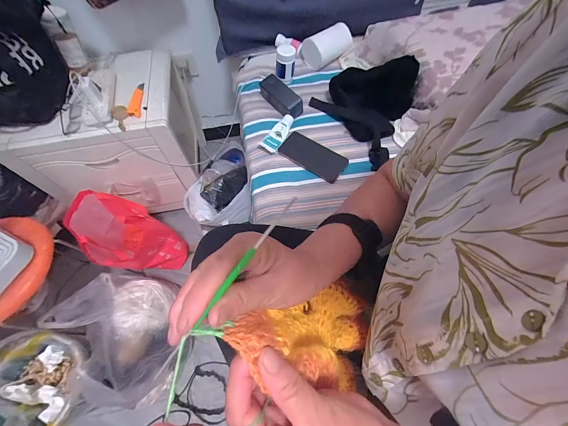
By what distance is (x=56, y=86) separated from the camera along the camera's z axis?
2.748ft

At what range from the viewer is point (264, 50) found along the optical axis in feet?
2.862

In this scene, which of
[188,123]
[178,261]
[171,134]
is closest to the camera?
[171,134]

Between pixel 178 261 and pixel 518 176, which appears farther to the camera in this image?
pixel 178 261

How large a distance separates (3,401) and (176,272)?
1.831ft

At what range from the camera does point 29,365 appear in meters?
0.760

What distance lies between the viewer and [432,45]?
0.694 m

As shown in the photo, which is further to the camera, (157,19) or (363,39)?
(157,19)

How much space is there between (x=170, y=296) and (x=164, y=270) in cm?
19.3

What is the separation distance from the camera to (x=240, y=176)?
94.9 cm

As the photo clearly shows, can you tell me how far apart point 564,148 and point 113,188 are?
118.6 cm

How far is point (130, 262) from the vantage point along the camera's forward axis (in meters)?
0.816

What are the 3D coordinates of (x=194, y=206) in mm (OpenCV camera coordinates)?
(-331, -22, 963)

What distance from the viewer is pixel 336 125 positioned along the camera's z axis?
0.698 meters

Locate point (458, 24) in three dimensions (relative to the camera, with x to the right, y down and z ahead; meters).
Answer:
(0.514, -0.554, 0.769)

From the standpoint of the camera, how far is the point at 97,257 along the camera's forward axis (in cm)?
81.7

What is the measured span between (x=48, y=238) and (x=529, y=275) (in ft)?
3.163

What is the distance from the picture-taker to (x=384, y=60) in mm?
760

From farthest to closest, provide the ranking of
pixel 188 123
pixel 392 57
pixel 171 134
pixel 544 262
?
pixel 188 123
pixel 171 134
pixel 392 57
pixel 544 262

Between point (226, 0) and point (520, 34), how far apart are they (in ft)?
2.958

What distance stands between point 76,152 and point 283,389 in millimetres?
1009

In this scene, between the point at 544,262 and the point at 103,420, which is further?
the point at 103,420

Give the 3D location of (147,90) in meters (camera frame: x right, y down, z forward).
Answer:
(-0.464, -0.414, 0.883)
